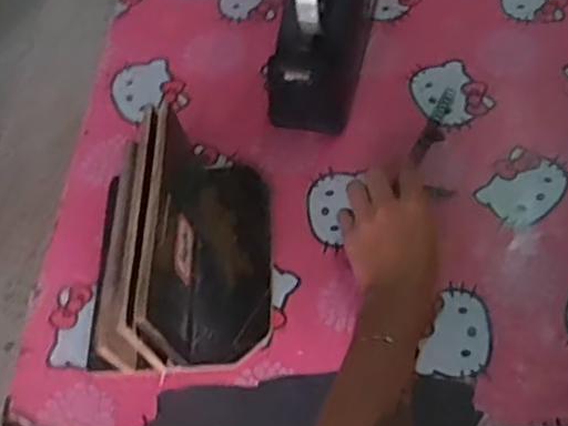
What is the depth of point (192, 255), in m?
0.546
